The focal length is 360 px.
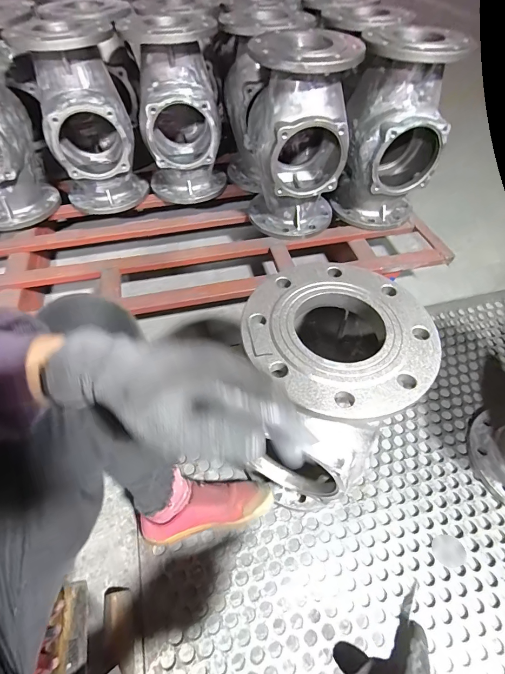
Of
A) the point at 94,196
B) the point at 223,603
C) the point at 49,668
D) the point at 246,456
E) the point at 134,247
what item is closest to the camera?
the point at 246,456

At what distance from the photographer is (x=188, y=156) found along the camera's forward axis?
3.315ft

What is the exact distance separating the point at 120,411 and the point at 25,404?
8.4cm

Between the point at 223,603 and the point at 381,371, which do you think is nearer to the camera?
the point at 381,371

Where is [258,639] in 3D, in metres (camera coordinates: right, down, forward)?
(0.008, 0.438, 0.524)

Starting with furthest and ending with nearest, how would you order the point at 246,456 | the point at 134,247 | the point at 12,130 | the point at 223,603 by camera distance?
the point at 134,247
the point at 12,130
the point at 223,603
the point at 246,456

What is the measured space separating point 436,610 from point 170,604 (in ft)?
1.308

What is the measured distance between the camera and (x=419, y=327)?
40.4cm

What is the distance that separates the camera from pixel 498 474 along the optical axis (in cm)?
64.1

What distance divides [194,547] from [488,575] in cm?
46.5

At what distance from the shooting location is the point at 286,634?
0.527 meters

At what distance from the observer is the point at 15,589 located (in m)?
0.310

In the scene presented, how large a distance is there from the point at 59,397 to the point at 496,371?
0.874 m

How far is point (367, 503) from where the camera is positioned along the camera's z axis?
2.069ft

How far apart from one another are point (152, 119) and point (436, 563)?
1.059 metres

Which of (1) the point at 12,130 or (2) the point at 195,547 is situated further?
(1) the point at 12,130

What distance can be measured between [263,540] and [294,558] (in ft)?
0.189

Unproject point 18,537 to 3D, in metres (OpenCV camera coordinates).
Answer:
(-0.202, 0.173, 0.312)

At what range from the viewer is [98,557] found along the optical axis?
1.909ft

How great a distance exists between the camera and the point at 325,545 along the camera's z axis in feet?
1.960

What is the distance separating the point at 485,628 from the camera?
20.72 inches

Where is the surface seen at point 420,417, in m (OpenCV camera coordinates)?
(0.341, 0.163, 0.734)

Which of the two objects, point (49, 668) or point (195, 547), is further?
point (195, 547)
